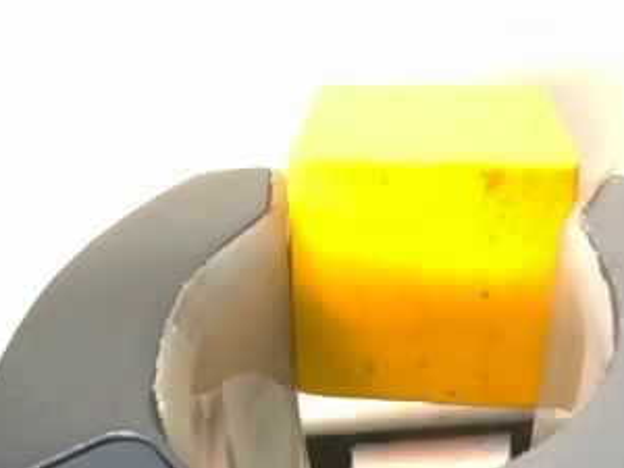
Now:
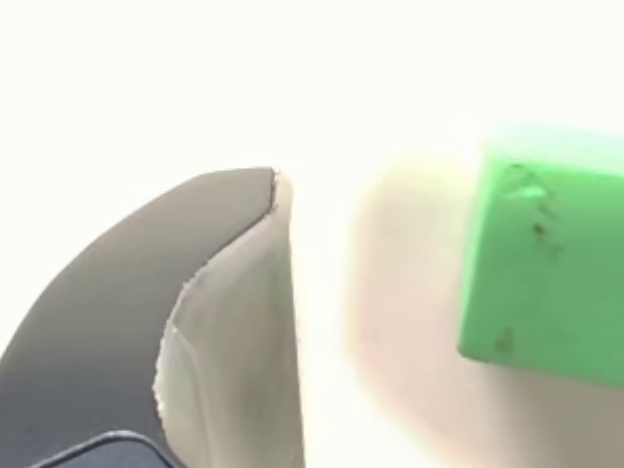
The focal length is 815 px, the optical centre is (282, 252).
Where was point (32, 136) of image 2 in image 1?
out of view
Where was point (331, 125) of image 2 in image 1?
out of view
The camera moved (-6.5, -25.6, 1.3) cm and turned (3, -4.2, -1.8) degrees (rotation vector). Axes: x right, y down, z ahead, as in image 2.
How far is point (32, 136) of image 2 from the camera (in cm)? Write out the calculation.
Same point in image 1: out of view, so can't triangulate
Estimated depth: about 20.4 cm
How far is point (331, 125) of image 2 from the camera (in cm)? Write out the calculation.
Same point in image 1: out of view, so can't triangulate
Estimated depth: about 18.6 cm
